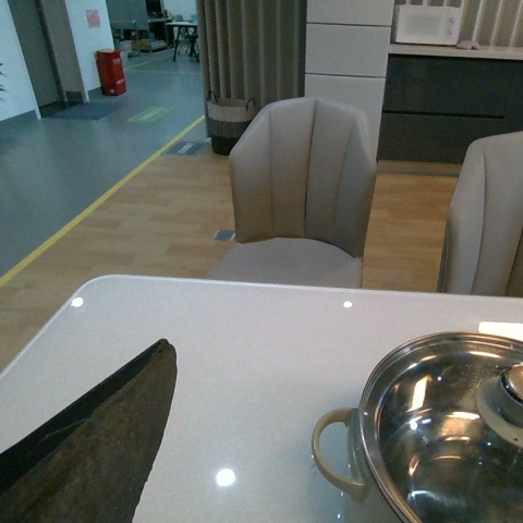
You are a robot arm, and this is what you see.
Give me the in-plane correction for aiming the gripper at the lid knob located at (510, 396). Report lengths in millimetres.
Go 127 mm to the right and 155 mm down.

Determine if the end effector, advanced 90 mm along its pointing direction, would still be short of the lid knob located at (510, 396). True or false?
true

